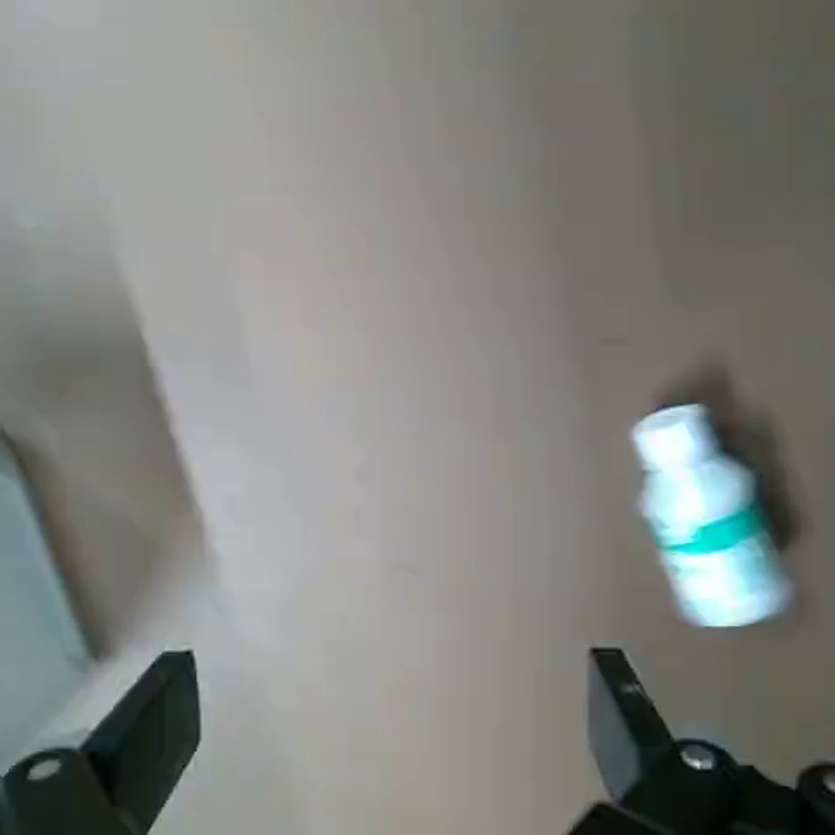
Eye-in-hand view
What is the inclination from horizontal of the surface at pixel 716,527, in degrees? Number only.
6

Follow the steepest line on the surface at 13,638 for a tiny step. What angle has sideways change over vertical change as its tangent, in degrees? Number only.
0

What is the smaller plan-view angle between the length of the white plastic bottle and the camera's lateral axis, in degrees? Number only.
61

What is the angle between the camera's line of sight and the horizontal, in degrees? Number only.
73

